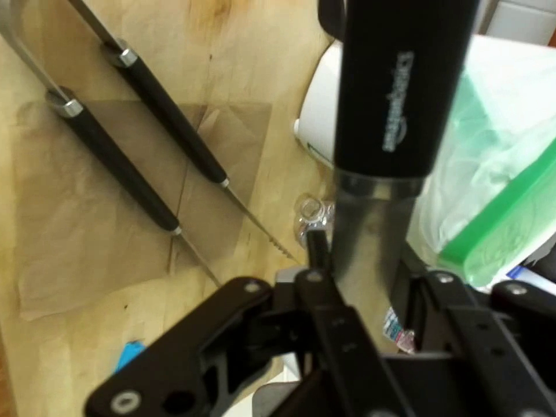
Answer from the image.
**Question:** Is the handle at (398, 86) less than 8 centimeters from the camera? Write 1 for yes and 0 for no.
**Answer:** 0

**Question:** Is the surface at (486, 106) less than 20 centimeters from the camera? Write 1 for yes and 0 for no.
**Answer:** 0

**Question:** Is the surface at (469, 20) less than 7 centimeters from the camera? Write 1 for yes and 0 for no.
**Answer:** 0

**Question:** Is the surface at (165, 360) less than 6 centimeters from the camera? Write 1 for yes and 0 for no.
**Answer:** 0

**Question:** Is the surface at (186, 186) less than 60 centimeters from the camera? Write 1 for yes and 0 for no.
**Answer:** 1

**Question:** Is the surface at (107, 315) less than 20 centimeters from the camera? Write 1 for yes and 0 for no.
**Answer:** 0

